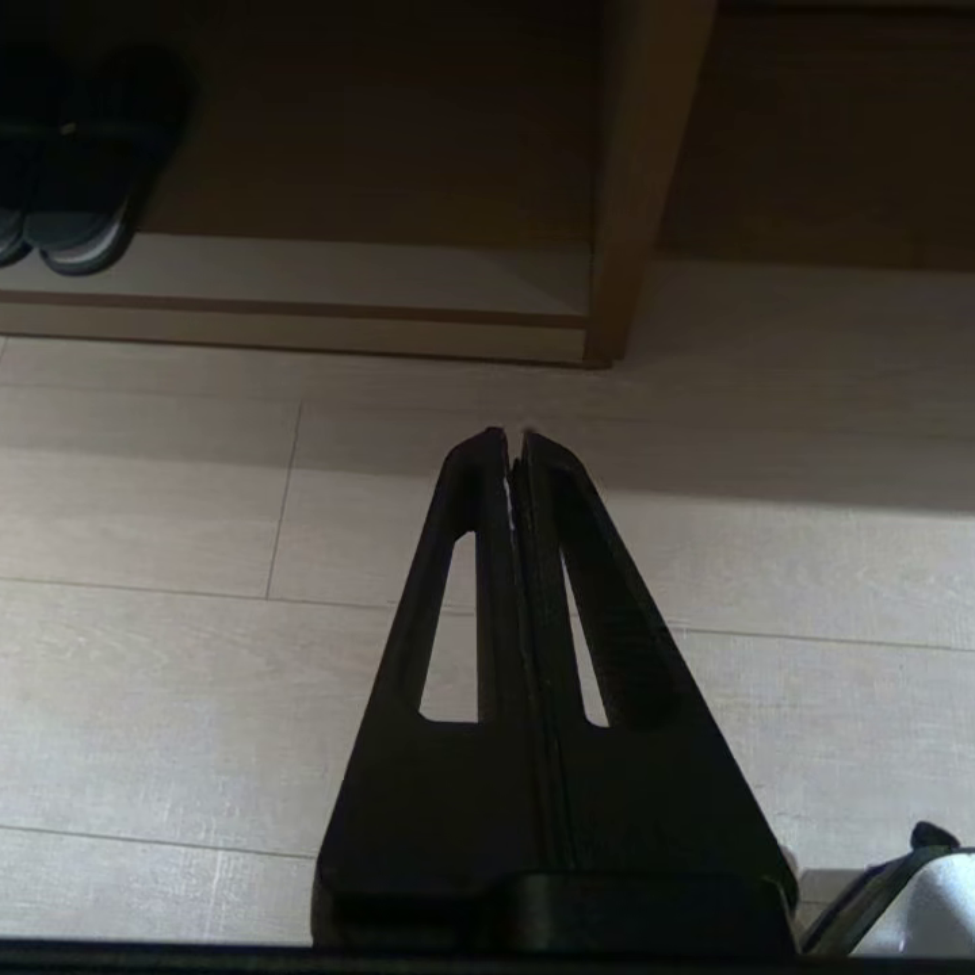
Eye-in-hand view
Input: I'm about to grab the slipper at (121,133). How wide is it (mm)?
Output: 100 millimetres
